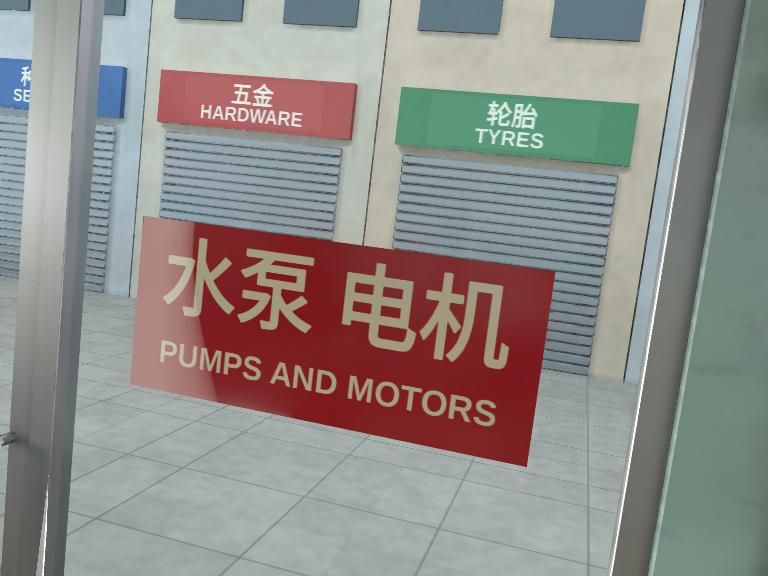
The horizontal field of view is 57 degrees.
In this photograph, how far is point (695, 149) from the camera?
953 millimetres

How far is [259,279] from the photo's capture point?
3.850 ft

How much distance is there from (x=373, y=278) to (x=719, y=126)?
1.752 ft

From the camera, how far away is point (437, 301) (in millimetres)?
1093

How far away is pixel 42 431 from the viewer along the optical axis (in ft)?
4.225

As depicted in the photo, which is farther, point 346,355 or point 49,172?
point 49,172

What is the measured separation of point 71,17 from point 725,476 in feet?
4.091

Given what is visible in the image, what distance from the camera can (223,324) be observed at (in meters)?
1.198

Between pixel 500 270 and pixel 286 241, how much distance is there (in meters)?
0.350

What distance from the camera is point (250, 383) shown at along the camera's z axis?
1193mm

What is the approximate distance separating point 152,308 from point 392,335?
17.10 inches

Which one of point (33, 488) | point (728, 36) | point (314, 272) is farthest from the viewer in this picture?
point (33, 488)

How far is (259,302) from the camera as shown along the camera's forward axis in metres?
1.177

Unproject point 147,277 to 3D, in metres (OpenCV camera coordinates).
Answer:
(-0.411, -0.018, 1.232)

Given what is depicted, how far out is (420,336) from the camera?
3.626 feet

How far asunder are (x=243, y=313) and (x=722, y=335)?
0.728 metres

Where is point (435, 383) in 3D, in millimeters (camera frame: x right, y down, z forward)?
(80, 149, 1104)

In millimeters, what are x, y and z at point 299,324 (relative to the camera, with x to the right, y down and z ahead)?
(-138, 60, 1160)

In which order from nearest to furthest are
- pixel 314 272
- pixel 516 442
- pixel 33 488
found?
pixel 516 442, pixel 314 272, pixel 33 488

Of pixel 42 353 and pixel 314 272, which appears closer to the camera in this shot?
pixel 314 272

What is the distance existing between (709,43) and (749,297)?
340 millimetres

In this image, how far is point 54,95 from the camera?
1225mm

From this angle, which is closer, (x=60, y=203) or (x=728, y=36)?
(x=728, y=36)
